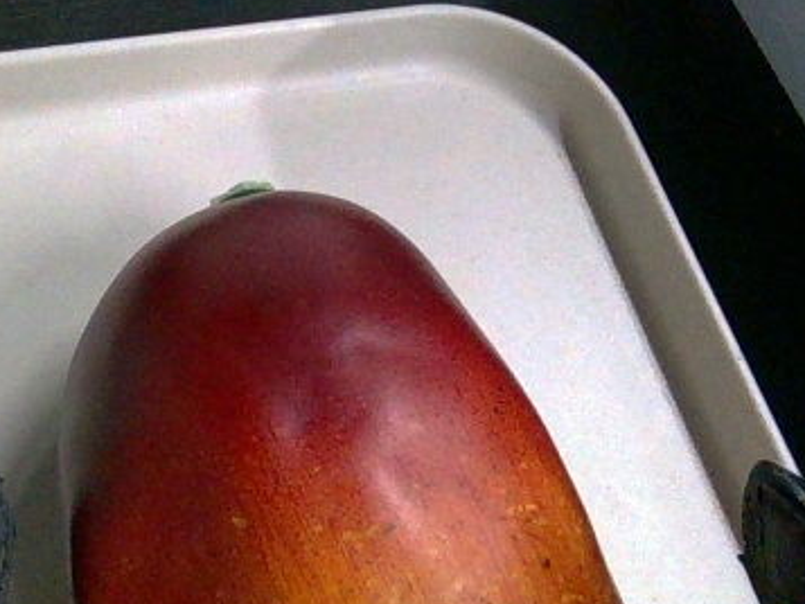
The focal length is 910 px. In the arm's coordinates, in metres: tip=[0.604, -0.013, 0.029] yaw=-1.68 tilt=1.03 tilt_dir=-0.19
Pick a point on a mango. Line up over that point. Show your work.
Mango: at (339, 496)
Spot straight below the gripper: (370, 495)
Error right in the picture ≈ -0.005 m
Error up in the picture ≈ -0.003 m
Picture right, in the arm's axes = (cos(yaw), sin(yaw)) = (cos(-1.68), sin(-1.68)) = (-0.109, -0.994)
Picture up, in the arm's axes = (-sin(yaw), cos(yaw)) = (0.994, -0.109)
Move = error right · picture right + error up · picture up = -0.005 · (-0.109, -0.994) + (-0.003) · (0.994, -0.109) = (-0.002, 0.005) m
New position = tip + move = (0.604, -0.013) + (-0.002, 0.005) = (0.602, -0.008) m
Distance to move = √((-0.002)² + 0.005²) = 0.005 m
Lined up already (within 0.02 m)? 0.005 < 0.02, so yes
